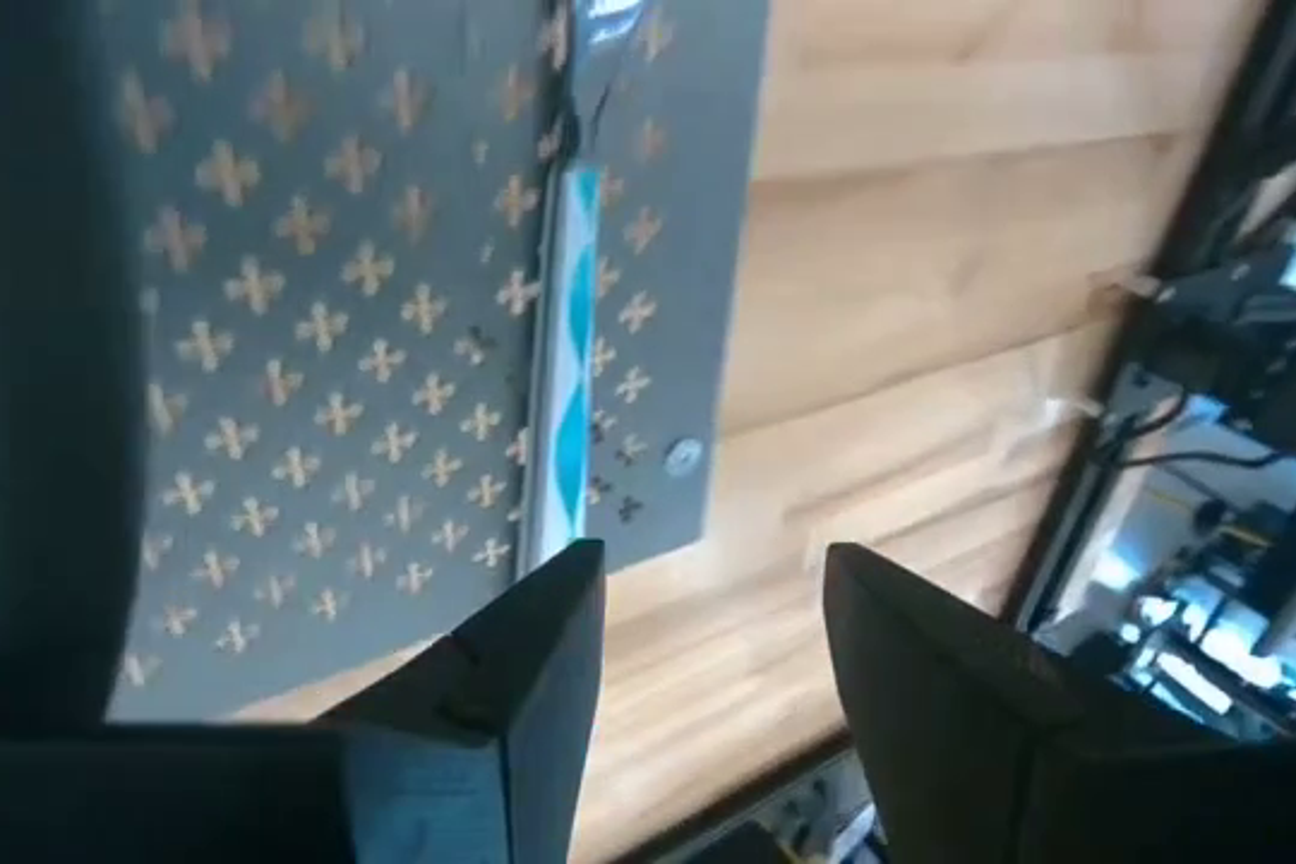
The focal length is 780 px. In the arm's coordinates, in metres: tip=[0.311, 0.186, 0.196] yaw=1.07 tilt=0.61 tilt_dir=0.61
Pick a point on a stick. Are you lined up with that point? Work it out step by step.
Stick: at (567, 361)
Going straight down, the gripper lands at: (569, 402)
Error right in the picture ≈ 0.000 m
Error up in the picture ≈ 0.008 m
Picture right, in the arm's axes = (cos(yaw), sin(yaw)) = (cos(1.07), sin(1.07)) = (0.480, 0.877)
Picture up, in the arm's axes = (-sin(yaw), cos(yaw)) = (-0.877, 0.480)
Move = error right × picture right + error up × picture up = 0.000 × (0.480, 0.877) + 0.008 × (-0.877, 0.480) = (-0.007, 0.004) m
Target = tip + move = (0.311, 0.186) + (-0.007, 0.004) = (0.304, 0.190) m
Length of the move = √((-0.007)² + 0.004²) = 0.008 m
Lined up (within 0.02 m)? 0.008 < 0.02, so yes
